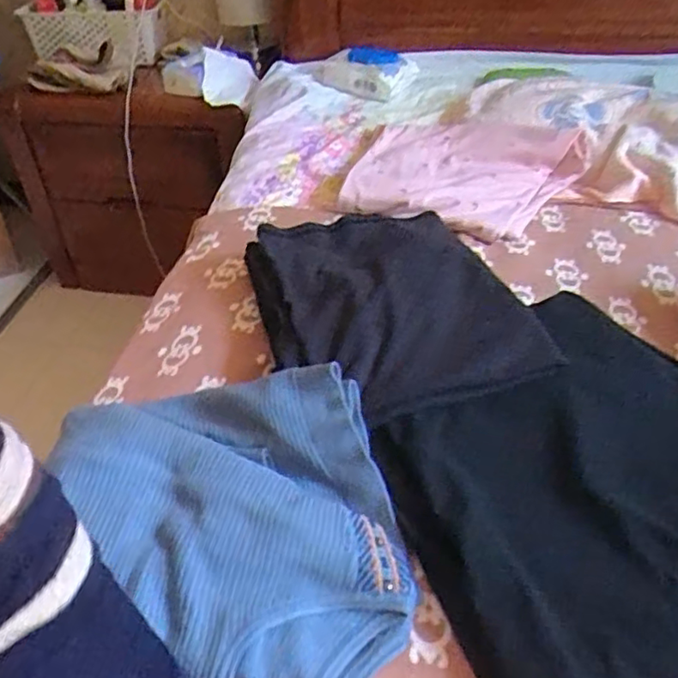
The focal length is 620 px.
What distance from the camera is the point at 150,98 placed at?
134.6 cm

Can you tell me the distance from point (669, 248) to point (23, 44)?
60.30 inches

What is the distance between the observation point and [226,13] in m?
1.467

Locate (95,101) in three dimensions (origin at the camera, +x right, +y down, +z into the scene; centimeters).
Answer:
(-51.0, -49.8, 129.7)

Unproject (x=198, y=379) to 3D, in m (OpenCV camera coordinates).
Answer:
(-0.140, 0.041, 0.617)

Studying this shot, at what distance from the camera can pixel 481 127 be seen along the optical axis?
0.962 metres

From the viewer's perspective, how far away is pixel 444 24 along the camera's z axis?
126.1 centimetres

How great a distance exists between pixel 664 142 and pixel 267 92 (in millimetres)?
719

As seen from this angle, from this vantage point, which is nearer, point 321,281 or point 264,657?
point 264,657

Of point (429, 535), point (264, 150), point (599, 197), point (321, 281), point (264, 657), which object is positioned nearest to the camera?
point (264, 657)

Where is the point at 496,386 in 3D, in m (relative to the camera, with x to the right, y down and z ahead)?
(0.134, 0.040, 0.526)

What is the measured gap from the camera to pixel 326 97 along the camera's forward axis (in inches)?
46.38

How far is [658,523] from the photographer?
17.43 inches

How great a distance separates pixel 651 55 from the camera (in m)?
1.305

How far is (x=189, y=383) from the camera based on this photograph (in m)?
0.623

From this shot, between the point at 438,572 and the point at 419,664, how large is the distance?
6.1 centimetres

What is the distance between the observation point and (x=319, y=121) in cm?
109.2

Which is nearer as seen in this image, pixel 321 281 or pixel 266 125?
pixel 321 281

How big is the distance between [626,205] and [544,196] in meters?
0.115

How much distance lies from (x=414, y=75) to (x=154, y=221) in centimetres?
65.2

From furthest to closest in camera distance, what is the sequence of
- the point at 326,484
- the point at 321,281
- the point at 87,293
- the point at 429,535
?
the point at 87,293 > the point at 321,281 > the point at 326,484 > the point at 429,535

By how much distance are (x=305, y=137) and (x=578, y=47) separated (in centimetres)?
66.2
